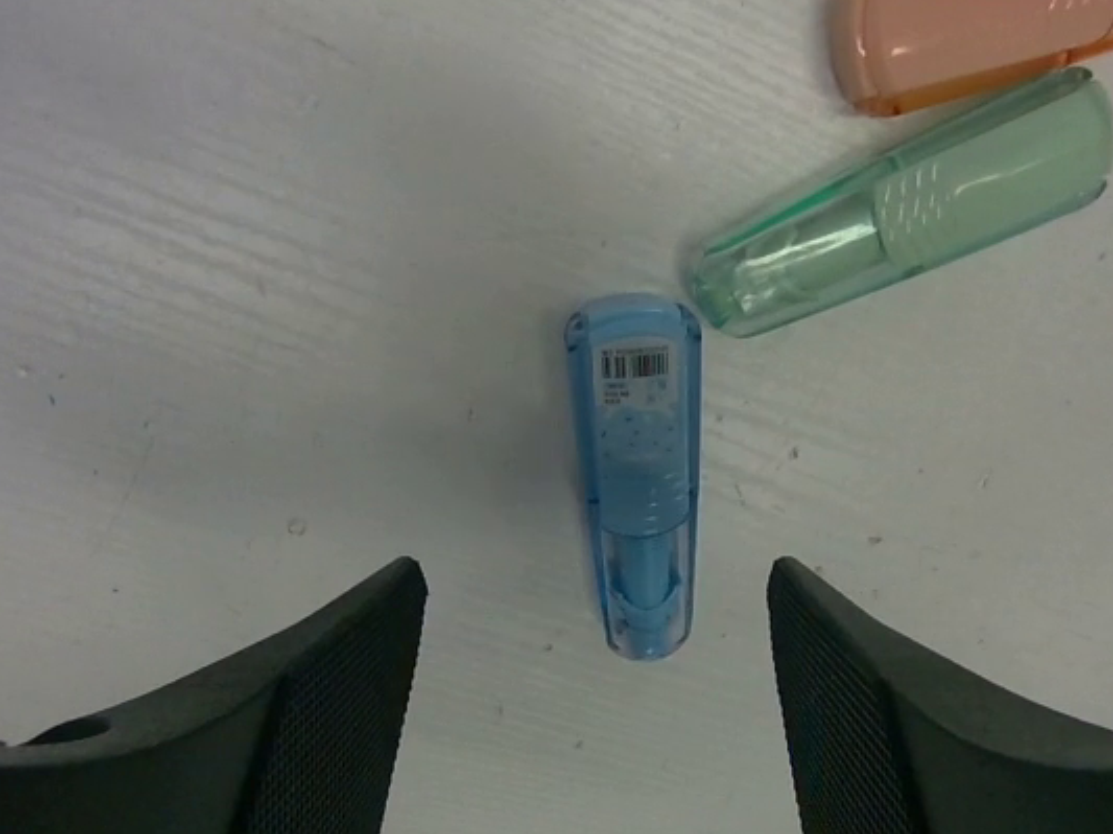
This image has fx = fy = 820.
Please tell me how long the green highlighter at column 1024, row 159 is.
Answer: About 8.5 cm.
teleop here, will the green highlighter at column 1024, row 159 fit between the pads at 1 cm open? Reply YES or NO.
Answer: NO.
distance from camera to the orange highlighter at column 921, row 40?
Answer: About 14.1 cm.
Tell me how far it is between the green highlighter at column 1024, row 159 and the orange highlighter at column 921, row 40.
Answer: About 3.1 cm.
